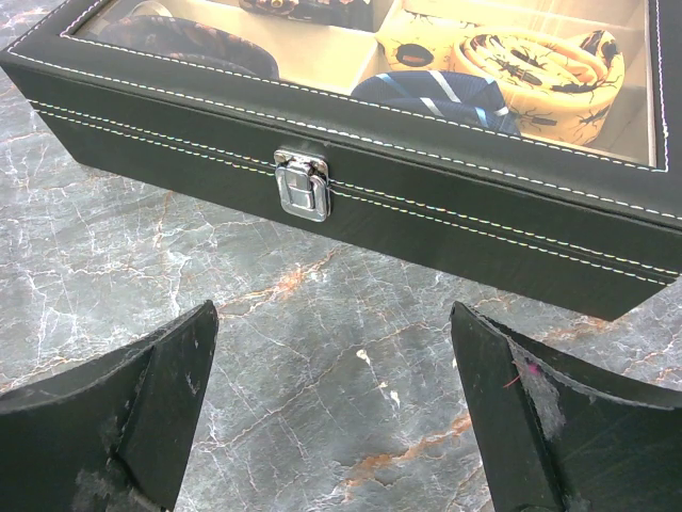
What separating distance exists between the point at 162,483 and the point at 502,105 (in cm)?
20.2

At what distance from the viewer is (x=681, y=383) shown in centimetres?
19.8

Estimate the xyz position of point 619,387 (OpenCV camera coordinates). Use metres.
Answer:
(0.052, 0.024, 0.076)

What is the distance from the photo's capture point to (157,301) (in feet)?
0.731

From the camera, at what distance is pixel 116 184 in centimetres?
26.5

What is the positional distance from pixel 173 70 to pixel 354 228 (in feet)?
0.389

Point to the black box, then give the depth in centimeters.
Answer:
(352, 203), 20.5 centimeters

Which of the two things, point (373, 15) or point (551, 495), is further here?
point (373, 15)

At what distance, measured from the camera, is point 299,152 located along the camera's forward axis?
19.0 centimetres

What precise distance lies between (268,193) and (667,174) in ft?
0.588

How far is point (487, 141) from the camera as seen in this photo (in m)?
0.174

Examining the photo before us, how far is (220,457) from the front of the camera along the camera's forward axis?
0.604ft

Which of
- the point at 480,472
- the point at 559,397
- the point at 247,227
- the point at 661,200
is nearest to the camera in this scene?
the point at 559,397

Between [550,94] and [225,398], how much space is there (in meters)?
0.212

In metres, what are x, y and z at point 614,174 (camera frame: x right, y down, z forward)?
(0.110, -0.033, 0.164)

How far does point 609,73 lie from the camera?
7.97 inches

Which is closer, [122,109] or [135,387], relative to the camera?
[135,387]

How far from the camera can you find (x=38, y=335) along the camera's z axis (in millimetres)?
214
